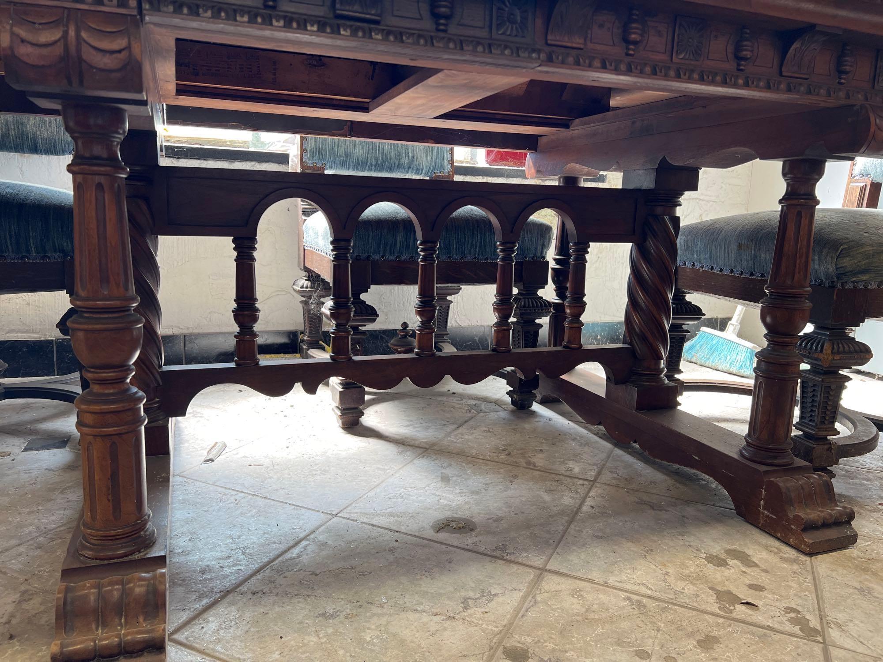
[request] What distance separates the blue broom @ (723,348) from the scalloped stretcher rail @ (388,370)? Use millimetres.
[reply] 1494 millimetres
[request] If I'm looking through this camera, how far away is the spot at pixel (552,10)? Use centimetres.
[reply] Estimated at 113.5 centimetres.
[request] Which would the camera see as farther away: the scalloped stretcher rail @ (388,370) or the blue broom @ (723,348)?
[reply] The blue broom, I'd say.
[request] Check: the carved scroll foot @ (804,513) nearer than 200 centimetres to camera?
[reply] yes
